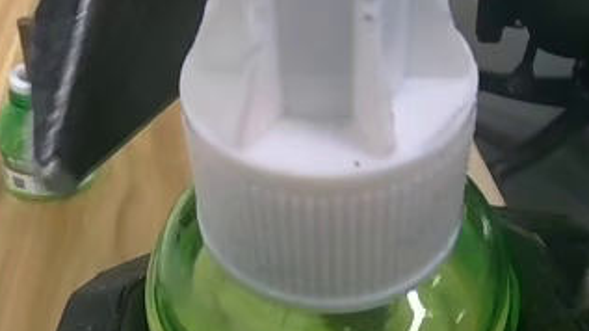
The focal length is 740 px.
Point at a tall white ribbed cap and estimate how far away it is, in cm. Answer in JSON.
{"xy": [329, 69], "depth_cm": 5.9}
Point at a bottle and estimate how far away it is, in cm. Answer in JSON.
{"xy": [333, 285], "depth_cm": 6.5}
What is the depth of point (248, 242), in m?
0.066
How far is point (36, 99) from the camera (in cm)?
6.8
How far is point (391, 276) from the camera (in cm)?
6.5
